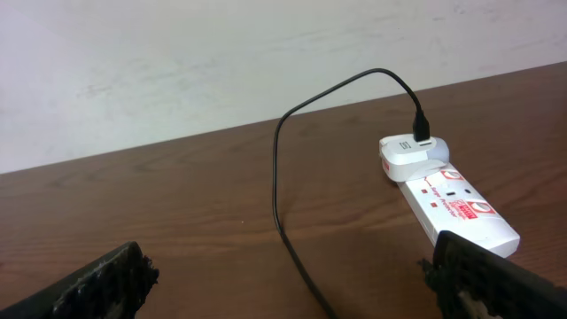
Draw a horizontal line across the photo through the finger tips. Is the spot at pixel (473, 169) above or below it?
above
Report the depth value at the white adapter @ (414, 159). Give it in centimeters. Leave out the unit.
31.5
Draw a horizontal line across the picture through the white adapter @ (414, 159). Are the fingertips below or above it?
below
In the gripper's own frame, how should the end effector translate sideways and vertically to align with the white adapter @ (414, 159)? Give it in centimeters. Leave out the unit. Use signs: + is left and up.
(-14.5, -6.1)
